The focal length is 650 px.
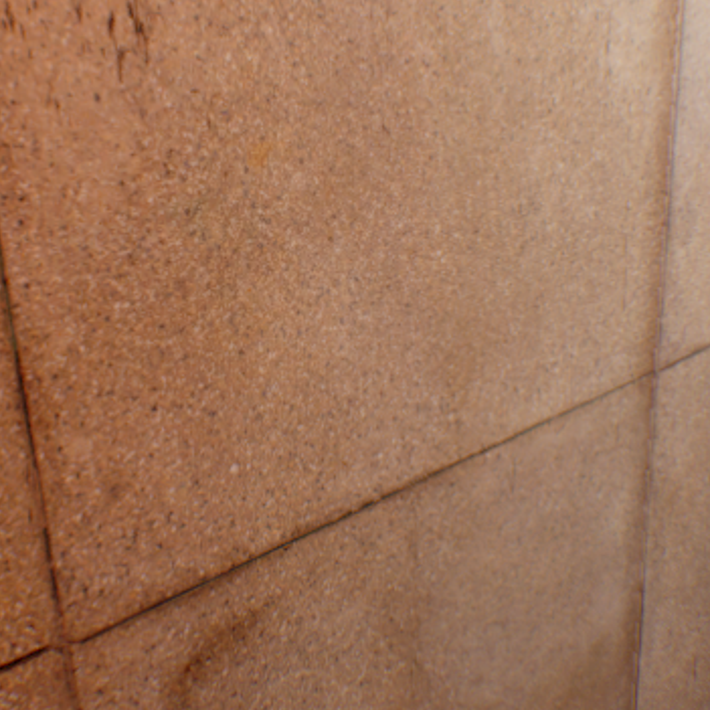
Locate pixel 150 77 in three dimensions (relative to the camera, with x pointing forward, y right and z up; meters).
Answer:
(0.81, -0.28, 0.38)

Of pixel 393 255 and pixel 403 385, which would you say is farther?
pixel 403 385

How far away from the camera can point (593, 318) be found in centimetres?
161

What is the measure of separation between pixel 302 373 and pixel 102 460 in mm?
356

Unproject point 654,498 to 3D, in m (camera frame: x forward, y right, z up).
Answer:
(2.02, 0.81, -0.37)

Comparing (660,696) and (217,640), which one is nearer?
(217,640)

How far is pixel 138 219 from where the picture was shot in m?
0.87

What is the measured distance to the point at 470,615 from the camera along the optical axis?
64.2 inches

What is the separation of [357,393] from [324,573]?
0.35 m

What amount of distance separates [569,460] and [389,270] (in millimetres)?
793

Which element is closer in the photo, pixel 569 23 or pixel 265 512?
pixel 265 512

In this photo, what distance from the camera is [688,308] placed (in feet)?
6.11

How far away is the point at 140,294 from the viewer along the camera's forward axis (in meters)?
0.91

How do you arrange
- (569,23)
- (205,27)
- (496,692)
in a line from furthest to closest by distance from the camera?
(496,692) > (569,23) > (205,27)

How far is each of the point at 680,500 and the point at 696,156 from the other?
1004mm

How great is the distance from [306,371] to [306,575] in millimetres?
399

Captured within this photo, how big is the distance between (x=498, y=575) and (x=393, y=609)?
319 mm

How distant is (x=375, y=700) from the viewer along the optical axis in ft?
4.94

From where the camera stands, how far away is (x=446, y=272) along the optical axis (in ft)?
4.17

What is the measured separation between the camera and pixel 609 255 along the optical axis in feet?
5.18

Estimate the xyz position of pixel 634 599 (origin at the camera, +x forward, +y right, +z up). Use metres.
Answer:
(2.10, 0.77, -0.66)

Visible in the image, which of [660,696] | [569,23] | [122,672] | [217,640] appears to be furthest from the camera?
[660,696]

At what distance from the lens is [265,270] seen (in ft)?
3.36
